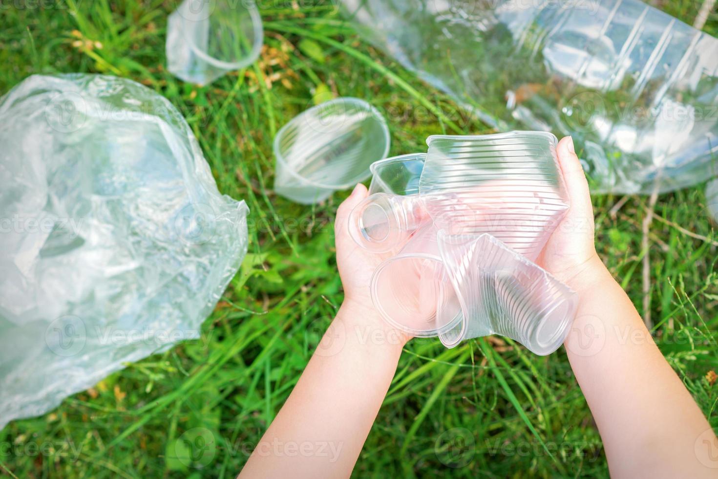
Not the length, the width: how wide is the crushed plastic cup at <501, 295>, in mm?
77 millimetres.
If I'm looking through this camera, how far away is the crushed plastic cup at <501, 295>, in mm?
381 millimetres.
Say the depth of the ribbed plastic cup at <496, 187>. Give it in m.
0.388 metres.
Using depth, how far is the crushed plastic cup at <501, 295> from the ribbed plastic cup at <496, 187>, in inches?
2.3 inches.
